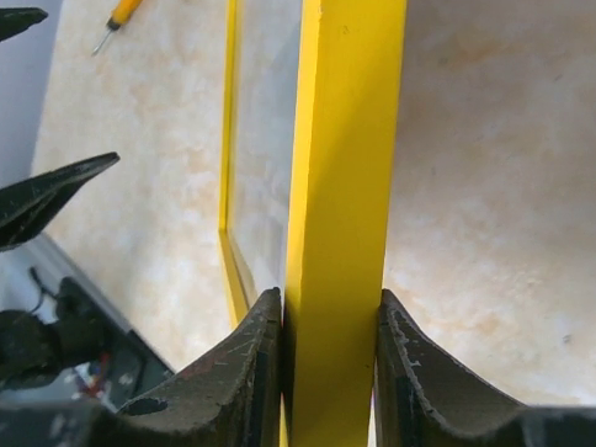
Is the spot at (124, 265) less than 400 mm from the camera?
No
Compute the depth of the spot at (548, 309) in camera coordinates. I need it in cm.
Estimated at 36.5 cm.
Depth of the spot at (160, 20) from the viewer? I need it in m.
Its depth is about 0.607 m.
